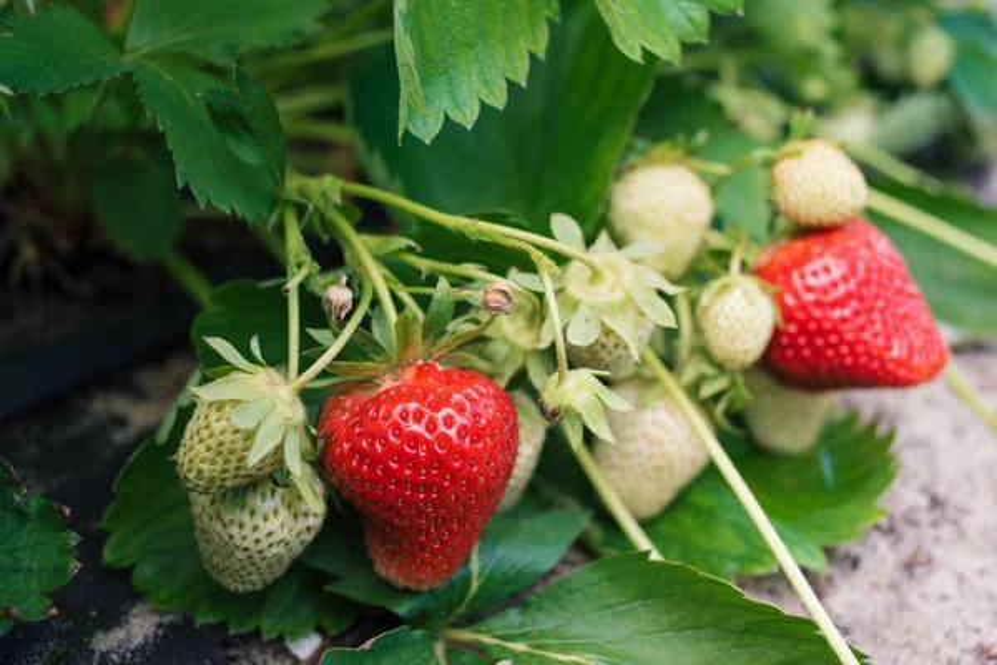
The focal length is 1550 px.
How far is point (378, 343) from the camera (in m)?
0.289
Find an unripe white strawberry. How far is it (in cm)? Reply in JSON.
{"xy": [648, 451], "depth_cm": 33.9}
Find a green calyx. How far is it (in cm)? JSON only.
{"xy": [265, 413], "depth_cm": 27.3}
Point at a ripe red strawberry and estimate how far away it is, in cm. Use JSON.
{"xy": [421, 464], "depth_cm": 28.3}
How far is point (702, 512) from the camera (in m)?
0.352
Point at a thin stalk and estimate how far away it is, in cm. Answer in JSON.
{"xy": [469, 223], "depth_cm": 30.1}
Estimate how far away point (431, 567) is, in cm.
30.1
